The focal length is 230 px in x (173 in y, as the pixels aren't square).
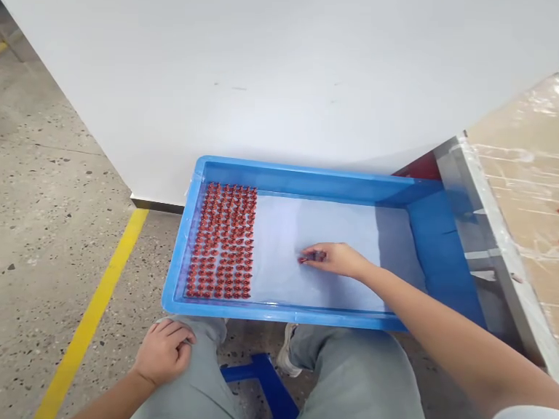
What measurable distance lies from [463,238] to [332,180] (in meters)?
0.29

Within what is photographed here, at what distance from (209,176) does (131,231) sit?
2.208 feet

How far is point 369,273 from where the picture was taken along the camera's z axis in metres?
0.45

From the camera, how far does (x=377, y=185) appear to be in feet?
2.14

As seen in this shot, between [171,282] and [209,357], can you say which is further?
[209,357]

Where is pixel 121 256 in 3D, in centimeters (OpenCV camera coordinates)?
(-70.2, 27.6, 87.3)

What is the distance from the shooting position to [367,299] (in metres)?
0.55

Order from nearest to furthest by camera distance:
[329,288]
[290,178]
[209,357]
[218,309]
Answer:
[218,309]
[209,357]
[329,288]
[290,178]

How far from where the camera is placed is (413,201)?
27.87 inches

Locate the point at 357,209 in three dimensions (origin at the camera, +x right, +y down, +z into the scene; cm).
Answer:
(19.7, 0.2, 68.2)

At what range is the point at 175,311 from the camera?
313 mm

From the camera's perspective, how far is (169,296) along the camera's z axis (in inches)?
12.93

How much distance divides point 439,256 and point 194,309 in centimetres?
58.7

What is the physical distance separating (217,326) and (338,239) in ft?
1.85

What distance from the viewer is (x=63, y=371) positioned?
63.6cm

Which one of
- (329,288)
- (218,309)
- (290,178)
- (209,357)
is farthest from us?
(290,178)

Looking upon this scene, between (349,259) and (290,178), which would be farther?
(290,178)

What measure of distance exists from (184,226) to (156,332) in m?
0.27

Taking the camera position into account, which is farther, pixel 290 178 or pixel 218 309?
pixel 290 178

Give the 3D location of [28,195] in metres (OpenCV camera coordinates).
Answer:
(-1.270, -0.107, 0.909)

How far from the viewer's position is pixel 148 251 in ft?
2.98

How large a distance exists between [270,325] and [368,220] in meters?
0.68

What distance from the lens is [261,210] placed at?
1.935 ft
